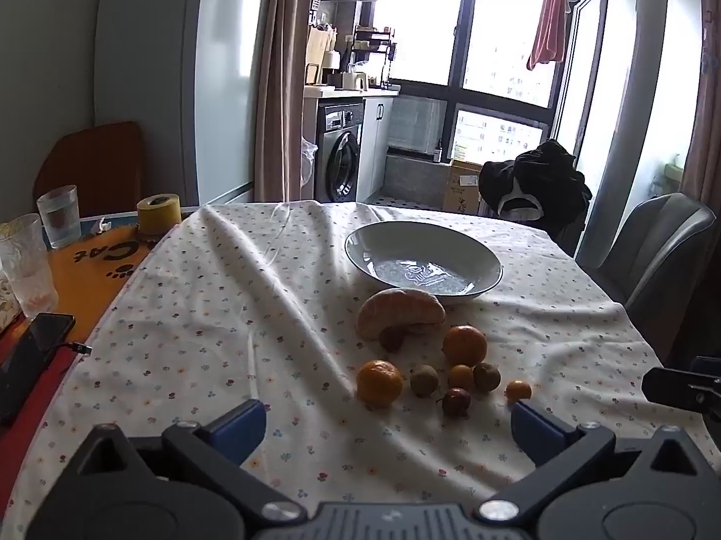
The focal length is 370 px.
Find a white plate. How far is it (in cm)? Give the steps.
Location: (440, 261)
Edges: (346, 240), (501, 276)
Apparent size = √((501 - 346)² + (276 - 240)²) = 159 px
Physical size ≈ 21.1 cm
Depth = focal length · physical size / apparent size = 370 · 21.1 / 159 = 49.1 cm
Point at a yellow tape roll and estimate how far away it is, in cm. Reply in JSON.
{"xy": [160, 211], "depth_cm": 52.4}
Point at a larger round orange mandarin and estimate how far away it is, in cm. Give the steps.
Location: (379, 382)
Edges: (379, 359), (379, 406)
Apparent size = 406 - 359 = 47 px
Physical size ≈ 4.0 cm
Depth = focal length · physical size / apparent size = 370 · 4.0 / 47 = 31.5 cm
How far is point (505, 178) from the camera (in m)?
1.345
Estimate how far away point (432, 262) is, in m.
0.536
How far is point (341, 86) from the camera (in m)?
1.873
